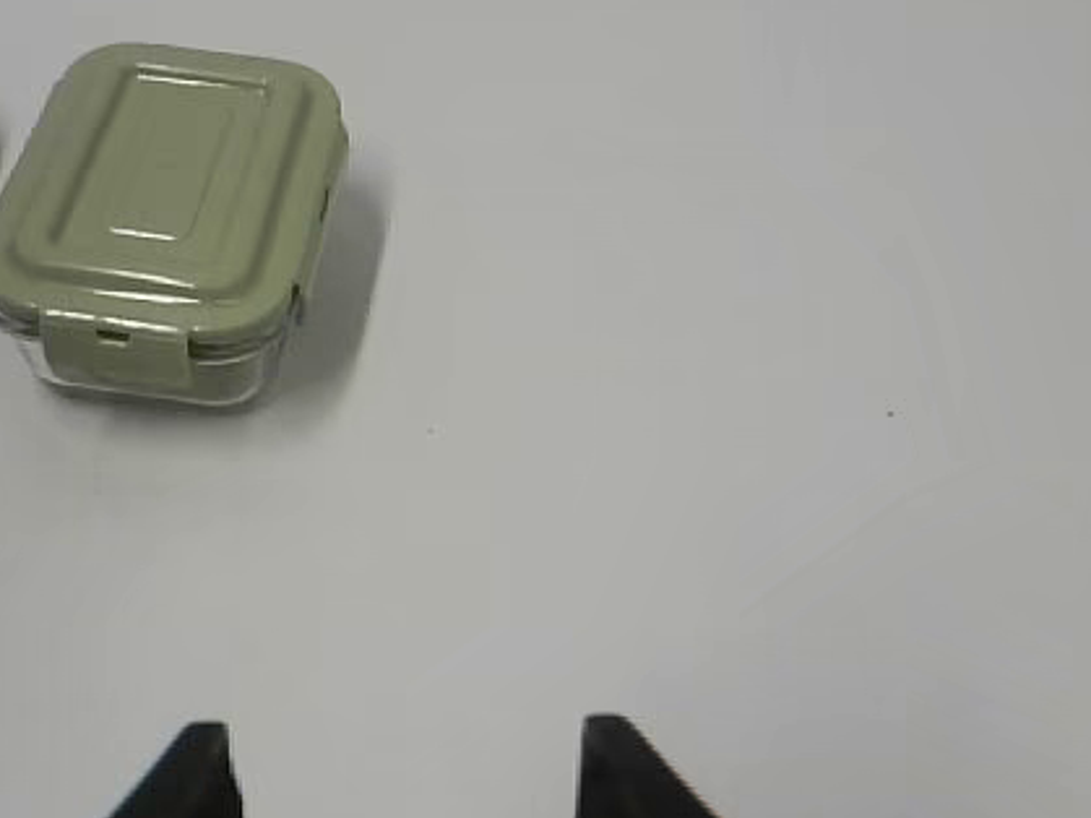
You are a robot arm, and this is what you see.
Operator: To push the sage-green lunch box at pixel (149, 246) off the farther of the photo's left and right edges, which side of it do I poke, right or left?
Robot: Left
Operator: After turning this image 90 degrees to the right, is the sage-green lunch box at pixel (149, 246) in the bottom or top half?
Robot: Top
